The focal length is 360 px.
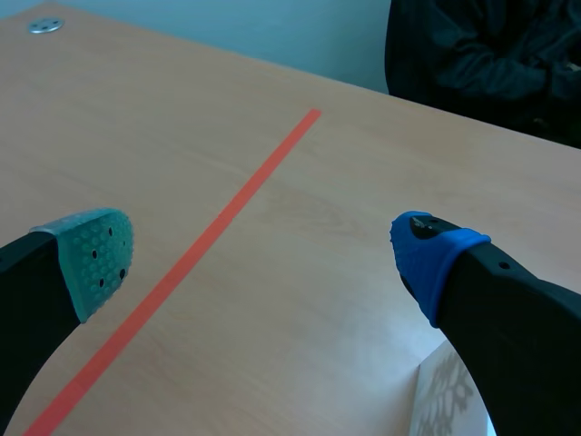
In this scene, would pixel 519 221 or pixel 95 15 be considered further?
pixel 95 15

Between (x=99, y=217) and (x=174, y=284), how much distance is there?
1.013 feet

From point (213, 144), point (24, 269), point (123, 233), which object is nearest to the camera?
point (24, 269)

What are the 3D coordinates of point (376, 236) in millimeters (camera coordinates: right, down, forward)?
(98, 25, 435)

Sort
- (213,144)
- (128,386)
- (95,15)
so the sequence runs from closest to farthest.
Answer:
(128,386), (213,144), (95,15)

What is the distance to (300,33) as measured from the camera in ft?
3.09

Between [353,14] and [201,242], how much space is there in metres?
0.76

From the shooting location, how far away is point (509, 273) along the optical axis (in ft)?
0.25

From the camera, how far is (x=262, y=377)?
0.33m

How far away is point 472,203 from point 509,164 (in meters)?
0.11

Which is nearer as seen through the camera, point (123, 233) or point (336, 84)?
point (123, 233)

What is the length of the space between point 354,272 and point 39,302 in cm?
34.7

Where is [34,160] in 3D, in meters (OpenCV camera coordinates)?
(-0.386, -0.082, 0.518)

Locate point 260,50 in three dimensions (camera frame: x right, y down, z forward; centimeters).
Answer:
(-10.0, -46.0, 98.2)

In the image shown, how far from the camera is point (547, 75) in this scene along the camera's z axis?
0.66 meters

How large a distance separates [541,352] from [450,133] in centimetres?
55.6

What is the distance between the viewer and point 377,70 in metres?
1.00

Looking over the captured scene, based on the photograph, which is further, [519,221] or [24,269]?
[519,221]

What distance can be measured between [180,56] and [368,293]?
1.976 feet

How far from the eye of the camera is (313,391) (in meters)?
0.33

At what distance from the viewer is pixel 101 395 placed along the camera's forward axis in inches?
12.67

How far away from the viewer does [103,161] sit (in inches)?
20.32

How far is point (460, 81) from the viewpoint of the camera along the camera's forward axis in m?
0.68
